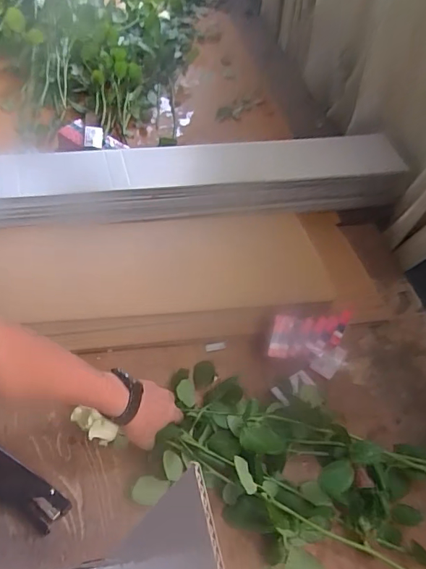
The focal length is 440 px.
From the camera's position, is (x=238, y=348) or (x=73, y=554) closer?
(x=73, y=554)

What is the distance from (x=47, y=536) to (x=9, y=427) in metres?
0.162

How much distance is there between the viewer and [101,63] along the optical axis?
1091mm

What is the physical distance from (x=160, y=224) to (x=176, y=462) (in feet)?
1.472

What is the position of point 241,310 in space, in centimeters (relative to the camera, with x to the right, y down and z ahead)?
(4.0, 5.2, 78.0)

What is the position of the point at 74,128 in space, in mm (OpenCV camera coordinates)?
(-311, -333, 986)

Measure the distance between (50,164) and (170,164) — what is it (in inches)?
8.99

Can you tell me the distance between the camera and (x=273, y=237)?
0.875 m

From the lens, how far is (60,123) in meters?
1.006

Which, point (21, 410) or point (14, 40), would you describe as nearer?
point (21, 410)

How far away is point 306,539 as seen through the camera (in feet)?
1.937

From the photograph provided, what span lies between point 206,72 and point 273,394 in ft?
3.067

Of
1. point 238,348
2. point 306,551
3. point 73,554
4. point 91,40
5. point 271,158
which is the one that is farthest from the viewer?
point 91,40

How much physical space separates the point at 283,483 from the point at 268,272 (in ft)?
1.194

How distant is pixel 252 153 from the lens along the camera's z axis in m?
0.978

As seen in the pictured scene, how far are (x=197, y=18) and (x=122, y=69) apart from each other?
486mm

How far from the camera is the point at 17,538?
496mm

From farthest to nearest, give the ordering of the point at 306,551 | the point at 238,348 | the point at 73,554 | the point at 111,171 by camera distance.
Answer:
1. the point at 111,171
2. the point at 238,348
3. the point at 306,551
4. the point at 73,554

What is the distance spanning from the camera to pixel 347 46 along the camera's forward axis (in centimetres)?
124.6

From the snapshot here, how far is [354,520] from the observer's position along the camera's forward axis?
595 mm

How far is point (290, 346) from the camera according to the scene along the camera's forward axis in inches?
29.54

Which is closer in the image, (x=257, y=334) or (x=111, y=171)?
(x=257, y=334)

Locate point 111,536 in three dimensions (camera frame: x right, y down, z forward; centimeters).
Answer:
(-13.2, 32.9, 52.3)
